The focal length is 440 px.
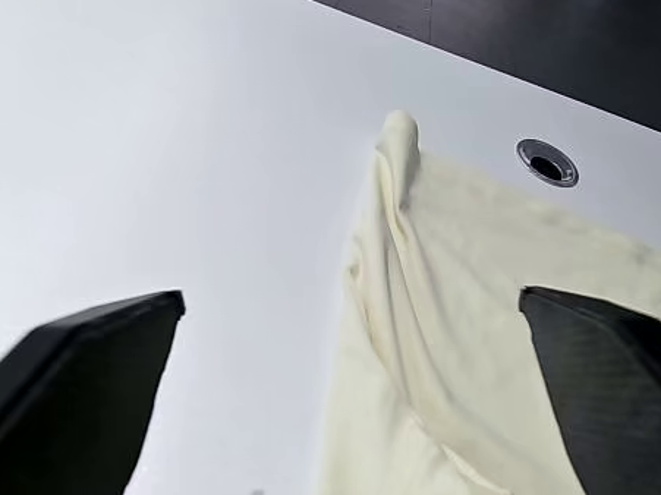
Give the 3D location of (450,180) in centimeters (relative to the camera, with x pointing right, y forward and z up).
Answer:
(9.1, 33.4, 5.1)

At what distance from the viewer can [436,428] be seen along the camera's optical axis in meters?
0.197

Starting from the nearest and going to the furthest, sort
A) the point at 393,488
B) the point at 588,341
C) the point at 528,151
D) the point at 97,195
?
the point at 588,341
the point at 393,488
the point at 97,195
the point at 528,151

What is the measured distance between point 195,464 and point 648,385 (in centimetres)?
16.4

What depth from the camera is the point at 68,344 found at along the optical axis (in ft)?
0.220

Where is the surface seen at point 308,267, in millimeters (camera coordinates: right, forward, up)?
(-12, 249, -11)

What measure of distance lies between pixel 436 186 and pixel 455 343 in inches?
5.31

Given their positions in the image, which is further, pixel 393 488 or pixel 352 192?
pixel 352 192

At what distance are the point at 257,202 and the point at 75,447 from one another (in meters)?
0.215

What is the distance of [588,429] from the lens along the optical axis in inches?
2.65

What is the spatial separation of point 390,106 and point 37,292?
28.5 centimetres

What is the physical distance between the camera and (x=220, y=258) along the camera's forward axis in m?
0.240

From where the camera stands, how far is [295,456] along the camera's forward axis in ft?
0.588

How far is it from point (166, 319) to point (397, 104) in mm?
336

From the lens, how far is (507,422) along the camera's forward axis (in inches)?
8.06

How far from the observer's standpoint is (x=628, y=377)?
0.189 ft

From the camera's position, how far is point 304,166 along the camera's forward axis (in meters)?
0.305

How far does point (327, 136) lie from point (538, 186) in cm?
17.7

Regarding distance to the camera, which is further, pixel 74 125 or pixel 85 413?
pixel 74 125

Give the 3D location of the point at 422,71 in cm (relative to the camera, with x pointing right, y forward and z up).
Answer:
(9.0, 43.9, 16.9)

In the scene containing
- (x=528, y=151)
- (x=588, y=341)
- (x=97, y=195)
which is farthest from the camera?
(x=528, y=151)

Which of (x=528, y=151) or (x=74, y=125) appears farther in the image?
(x=528, y=151)

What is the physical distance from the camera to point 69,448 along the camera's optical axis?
2.55 inches
